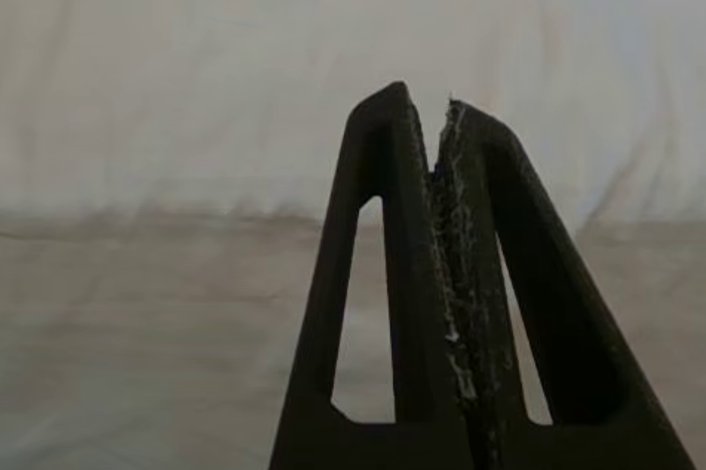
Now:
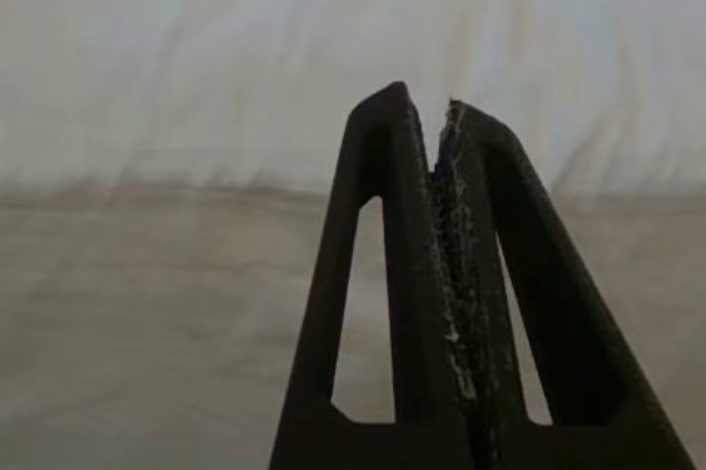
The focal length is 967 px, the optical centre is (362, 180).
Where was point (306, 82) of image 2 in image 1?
[333, 106]
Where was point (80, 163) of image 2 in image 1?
[99, 193]
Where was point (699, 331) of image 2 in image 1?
out of view
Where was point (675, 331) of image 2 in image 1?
out of view
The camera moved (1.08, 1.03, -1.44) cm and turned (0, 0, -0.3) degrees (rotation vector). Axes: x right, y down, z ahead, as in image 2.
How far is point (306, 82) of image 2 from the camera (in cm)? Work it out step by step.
Match in image 1: (333, 106)
Lens distortion: small
Without the rotation = (333, 106) rotated by (0, 0, 0.3) degrees = (333, 106)
Parallax in x = 333 - 306 = 27 px
Pixels from centre = 333 - 362 = -29 px
Depth = (focal length × move right - pixels from centre × move ahead) / parallax = (967 × 1.08 - (-29) × (-1.44)) / 27 = (1044.36 - 41.76) / 27 = 1002.6 / 27 = 37.1 cm
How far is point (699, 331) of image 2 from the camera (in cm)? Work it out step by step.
Match in image 1: out of view, so can't triangulate
Estimated depth ≈ 39.7 cm
